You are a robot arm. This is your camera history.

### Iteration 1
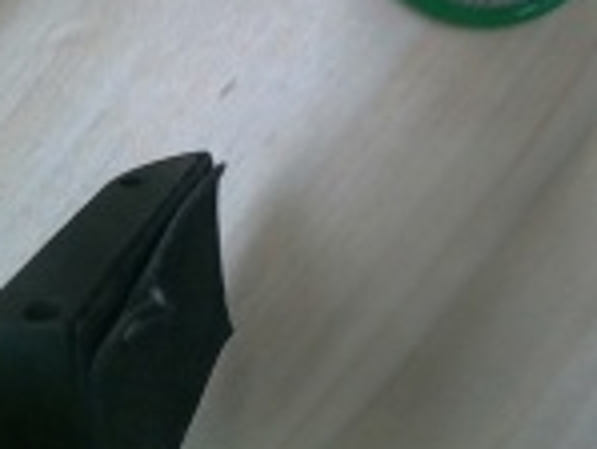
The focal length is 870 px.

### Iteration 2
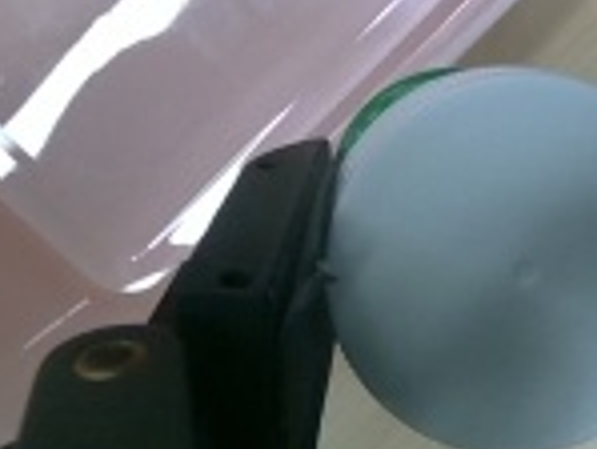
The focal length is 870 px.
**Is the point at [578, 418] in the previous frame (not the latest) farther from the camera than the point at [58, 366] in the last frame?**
Yes.


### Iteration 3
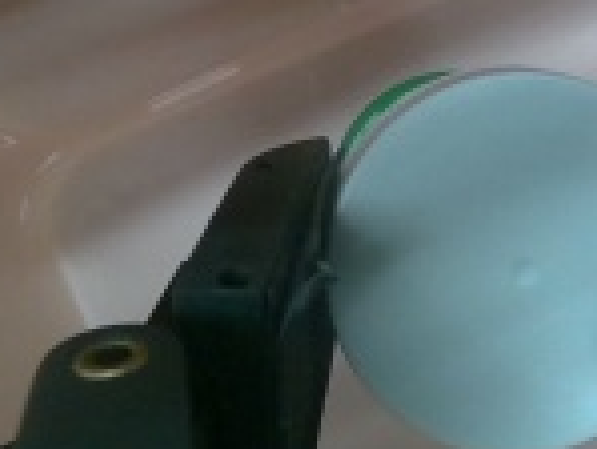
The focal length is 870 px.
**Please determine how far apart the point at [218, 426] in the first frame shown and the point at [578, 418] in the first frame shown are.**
Approx. 5.2 centimeters.

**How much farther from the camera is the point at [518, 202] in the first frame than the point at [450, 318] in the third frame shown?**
3.6 centimeters.

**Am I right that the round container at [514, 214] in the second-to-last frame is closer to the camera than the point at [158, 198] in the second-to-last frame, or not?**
Yes.

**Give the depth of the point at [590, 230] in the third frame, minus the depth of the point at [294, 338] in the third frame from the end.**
-4.1 centimeters.

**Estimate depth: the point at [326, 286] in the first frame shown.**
Approx. 12.7 centimeters.

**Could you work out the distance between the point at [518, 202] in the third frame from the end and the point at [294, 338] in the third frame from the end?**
Approx. 3.8 centimeters.

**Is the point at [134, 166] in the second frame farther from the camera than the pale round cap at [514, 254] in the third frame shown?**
Yes.

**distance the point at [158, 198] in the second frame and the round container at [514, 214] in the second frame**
Approx. 23.0 centimeters.

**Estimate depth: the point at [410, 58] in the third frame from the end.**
Approx. 12.6 centimeters.

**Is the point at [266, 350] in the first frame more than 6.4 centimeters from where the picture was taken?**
Yes.

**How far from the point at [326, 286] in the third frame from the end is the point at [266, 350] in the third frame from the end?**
Approx. 1.2 centimeters.

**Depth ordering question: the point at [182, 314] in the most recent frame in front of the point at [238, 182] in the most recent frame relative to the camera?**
Yes.

